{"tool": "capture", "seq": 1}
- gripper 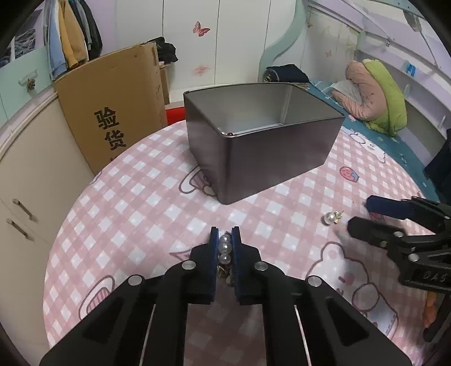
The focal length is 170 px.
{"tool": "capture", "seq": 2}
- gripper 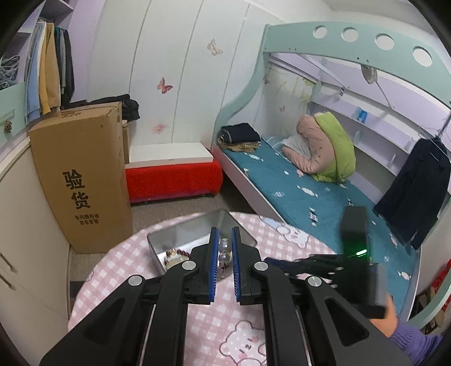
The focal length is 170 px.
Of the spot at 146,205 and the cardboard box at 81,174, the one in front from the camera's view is the cardboard box at 81,174.
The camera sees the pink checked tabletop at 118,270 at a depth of 8.9in.
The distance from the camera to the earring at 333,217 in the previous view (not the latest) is 5.6in.
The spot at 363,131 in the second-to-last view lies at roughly 35.0in from the camera.
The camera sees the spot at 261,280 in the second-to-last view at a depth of 2.8in.
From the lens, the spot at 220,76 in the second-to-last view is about 48.2in away.
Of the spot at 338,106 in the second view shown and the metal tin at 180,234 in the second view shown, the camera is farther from the spot at 338,106 in the second view shown.
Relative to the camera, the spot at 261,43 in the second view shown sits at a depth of 45.5in.
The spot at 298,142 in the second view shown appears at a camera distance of 58.3in.
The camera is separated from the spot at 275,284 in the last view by 2.6in.
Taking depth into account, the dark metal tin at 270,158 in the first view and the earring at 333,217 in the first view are 3.3in apart.
